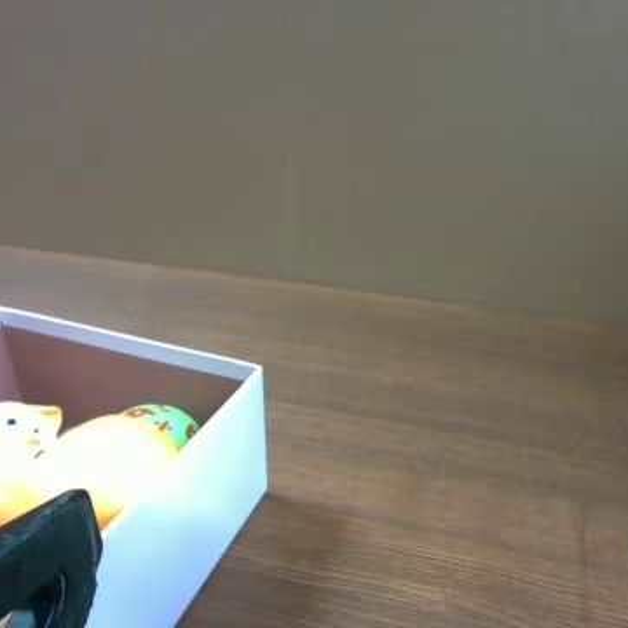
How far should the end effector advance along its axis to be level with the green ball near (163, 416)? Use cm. 19.2
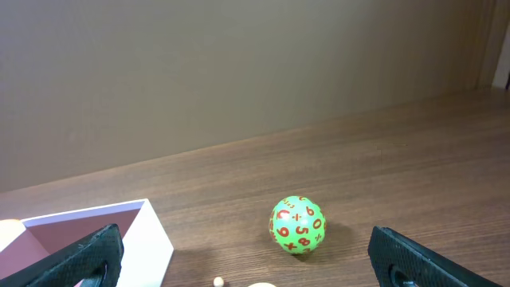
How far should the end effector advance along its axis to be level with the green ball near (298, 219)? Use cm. 14.6
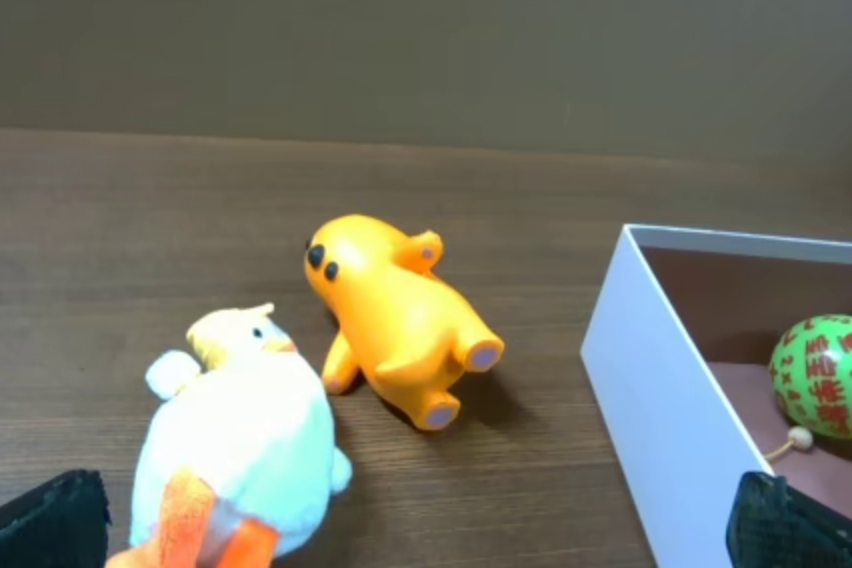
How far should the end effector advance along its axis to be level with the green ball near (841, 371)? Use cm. 19.8
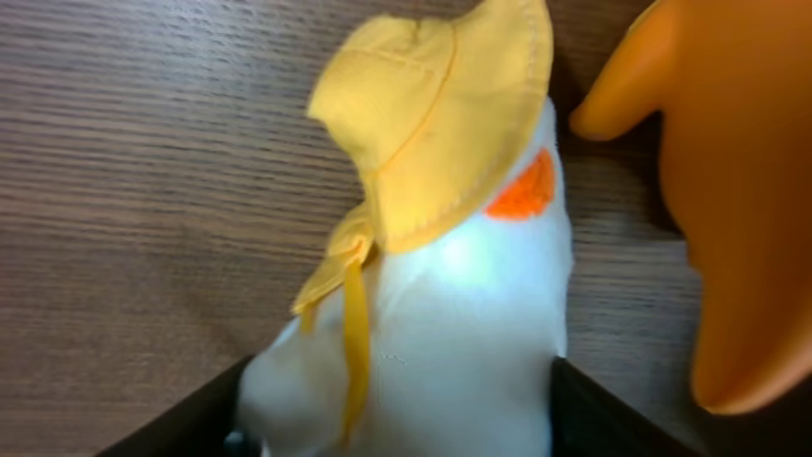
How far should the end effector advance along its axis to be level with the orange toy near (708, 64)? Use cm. 1.9
